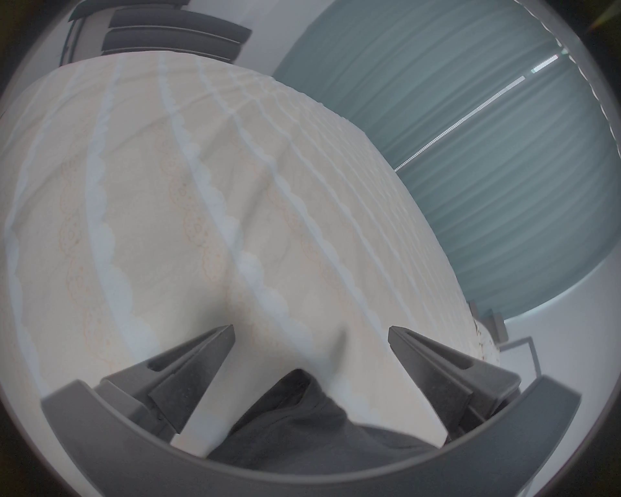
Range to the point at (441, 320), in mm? 319 mm
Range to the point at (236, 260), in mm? 102 mm
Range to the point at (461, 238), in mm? 999 mm
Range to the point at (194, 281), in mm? 81 mm
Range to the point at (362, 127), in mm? 1122 mm
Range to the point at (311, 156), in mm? 239 mm
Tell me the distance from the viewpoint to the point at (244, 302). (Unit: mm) 94 mm
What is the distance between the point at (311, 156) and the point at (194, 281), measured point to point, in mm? 234 mm
